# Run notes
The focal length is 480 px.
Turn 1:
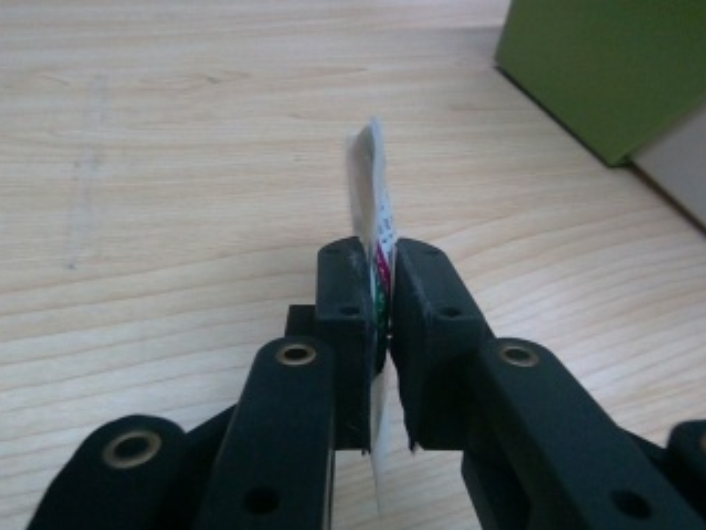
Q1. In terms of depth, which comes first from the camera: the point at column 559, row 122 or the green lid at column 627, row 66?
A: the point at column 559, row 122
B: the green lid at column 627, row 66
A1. B

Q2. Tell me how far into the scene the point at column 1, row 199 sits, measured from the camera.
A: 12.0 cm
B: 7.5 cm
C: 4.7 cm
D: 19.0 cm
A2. D

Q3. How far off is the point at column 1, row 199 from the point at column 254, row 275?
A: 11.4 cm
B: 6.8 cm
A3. A

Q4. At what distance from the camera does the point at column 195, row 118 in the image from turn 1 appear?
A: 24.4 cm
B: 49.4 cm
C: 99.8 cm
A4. A

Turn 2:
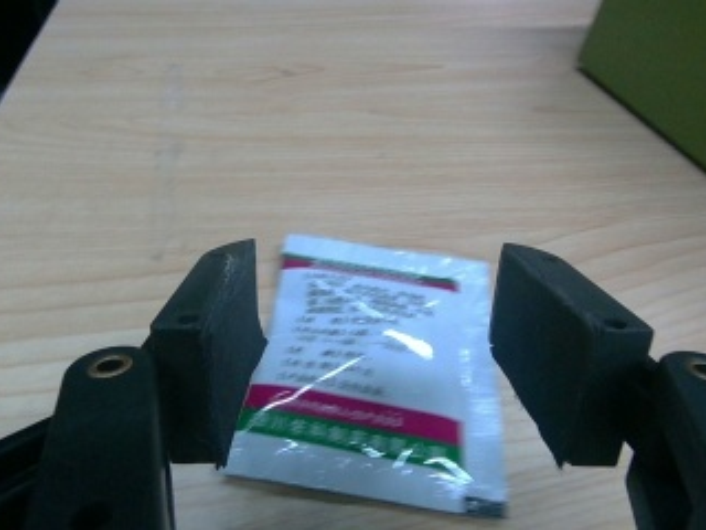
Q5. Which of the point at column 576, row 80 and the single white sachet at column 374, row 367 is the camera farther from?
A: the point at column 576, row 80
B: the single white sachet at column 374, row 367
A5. A

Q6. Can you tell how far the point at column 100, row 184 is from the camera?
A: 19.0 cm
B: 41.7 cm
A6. A

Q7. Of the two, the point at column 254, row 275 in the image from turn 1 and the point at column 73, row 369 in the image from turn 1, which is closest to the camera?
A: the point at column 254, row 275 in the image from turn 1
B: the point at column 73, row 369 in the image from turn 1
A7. B

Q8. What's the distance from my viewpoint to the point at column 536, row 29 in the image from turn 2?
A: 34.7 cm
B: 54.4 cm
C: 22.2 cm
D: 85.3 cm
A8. A

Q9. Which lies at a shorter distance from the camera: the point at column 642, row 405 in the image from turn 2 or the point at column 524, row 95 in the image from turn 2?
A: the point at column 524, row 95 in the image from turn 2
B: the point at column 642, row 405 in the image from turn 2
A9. B

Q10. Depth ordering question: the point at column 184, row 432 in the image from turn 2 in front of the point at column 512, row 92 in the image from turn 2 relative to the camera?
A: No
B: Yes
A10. B

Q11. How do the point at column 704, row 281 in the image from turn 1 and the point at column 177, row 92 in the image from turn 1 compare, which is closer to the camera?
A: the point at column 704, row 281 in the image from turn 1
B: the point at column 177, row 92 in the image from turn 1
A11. A

